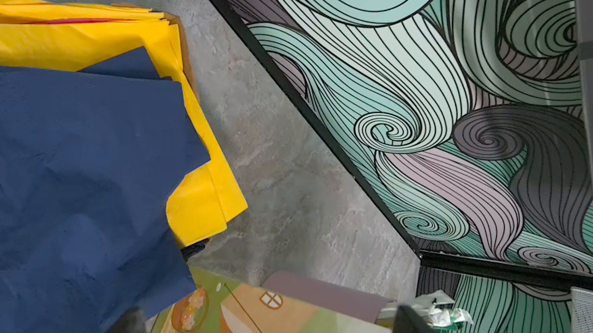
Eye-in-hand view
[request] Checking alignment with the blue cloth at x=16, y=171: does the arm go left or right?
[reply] Left.
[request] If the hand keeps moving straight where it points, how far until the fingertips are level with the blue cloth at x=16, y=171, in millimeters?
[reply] About 129 mm.
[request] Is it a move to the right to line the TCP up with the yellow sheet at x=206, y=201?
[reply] No.
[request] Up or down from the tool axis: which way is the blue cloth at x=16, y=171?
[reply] Down.
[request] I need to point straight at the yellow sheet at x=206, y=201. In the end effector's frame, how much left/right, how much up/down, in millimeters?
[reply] Left by 56 mm, then down by 123 mm.
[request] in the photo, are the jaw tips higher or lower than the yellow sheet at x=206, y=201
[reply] Lower.
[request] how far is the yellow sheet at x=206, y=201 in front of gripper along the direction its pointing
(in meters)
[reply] About 0.202 m.
